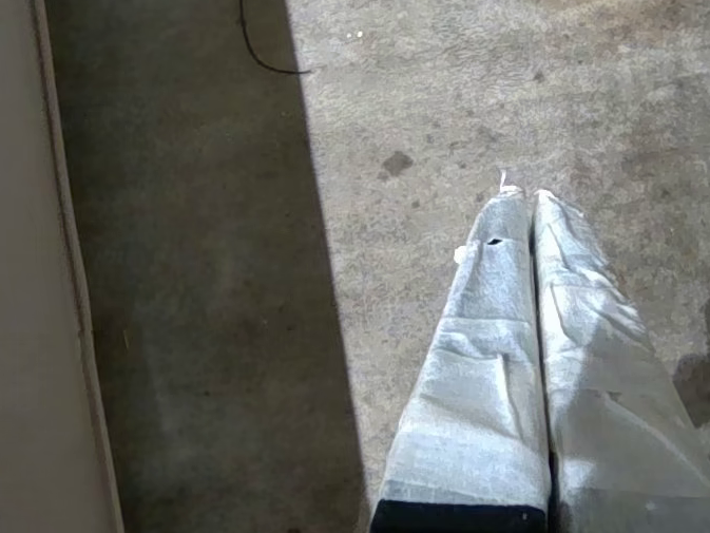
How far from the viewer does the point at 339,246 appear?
582mm

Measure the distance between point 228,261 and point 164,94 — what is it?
153 mm

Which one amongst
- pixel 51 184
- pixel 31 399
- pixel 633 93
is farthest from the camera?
pixel 633 93

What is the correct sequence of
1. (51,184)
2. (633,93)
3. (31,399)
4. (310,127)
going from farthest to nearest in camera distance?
(310,127), (633,93), (51,184), (31,399)

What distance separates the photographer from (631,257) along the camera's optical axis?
1.750 feet

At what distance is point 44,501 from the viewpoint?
1.302 ft

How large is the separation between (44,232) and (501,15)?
375 millimetres

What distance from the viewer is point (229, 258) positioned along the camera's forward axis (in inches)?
23.63

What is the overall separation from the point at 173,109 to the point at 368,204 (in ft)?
0.611

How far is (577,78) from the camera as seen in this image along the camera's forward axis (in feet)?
1.768

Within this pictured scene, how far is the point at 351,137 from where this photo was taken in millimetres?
578

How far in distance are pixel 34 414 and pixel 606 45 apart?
0.478 meters

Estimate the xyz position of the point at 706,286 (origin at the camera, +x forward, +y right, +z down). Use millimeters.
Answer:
(522, 289, 17)

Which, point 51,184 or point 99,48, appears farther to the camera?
point 99,48

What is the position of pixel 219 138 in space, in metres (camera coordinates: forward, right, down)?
(0.600, -0.111, -0.108)

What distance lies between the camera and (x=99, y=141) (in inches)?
24.40

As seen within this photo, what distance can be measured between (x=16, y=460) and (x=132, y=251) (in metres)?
0.262

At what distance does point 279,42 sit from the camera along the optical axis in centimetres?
58.9

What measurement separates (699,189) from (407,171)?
243mm

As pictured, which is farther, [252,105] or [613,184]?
[252,105]

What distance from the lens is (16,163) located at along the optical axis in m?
0.417

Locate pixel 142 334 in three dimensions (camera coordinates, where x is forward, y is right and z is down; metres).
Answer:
(0.616, -0.176, 0.057)

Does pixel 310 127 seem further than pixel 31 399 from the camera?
Yes
